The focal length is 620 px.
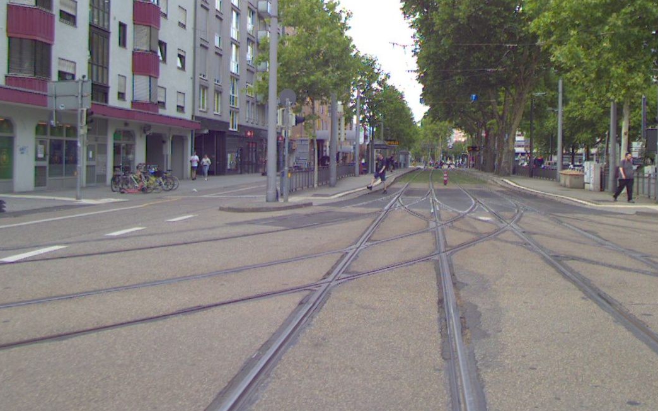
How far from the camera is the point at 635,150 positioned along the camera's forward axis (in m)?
70.5

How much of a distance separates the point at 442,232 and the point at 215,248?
4757 mm

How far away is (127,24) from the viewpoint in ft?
111

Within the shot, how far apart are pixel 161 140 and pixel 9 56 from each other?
13.7m

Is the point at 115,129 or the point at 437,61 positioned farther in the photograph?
the point at 437,61

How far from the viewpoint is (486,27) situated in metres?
43.6

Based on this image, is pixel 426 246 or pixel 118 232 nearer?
pixel 426 246

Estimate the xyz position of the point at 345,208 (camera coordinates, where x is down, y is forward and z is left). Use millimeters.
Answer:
(73, 16952, -448)

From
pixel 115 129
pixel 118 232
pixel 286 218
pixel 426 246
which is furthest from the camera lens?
pixel 115 129

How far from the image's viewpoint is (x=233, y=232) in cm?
1157

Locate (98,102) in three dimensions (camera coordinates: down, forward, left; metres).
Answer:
(-4.67, 28.91, 10.89)

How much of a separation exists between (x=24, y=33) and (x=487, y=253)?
22.8m

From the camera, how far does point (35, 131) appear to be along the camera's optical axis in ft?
86.3

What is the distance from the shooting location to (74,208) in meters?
16.4

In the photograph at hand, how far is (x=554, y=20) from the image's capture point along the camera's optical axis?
81.8 feet

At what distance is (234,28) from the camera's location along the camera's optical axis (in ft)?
177

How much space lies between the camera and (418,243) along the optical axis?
10.8 metres

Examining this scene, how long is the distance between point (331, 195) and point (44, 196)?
31.5ft

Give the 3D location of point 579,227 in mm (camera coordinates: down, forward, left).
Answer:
(435, 13535, -5398)

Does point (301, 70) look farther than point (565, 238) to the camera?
Yes

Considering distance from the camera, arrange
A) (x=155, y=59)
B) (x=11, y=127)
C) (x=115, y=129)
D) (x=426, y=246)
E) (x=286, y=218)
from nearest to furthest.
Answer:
(x=426, y=246) < (x=286, y=218) < (x=11, y=127) < (x=115, y=129) < (x=155, y=59)

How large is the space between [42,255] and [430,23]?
41943 mm

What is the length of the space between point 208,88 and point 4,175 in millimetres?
24352
